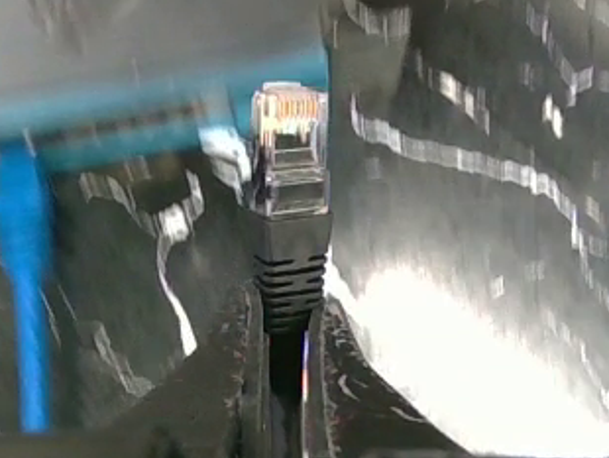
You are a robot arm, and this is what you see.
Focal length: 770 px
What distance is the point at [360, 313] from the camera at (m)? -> 0.204
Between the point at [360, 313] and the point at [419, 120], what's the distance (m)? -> 0.056
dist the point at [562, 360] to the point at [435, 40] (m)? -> 0.095
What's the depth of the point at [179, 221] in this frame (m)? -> 0.210
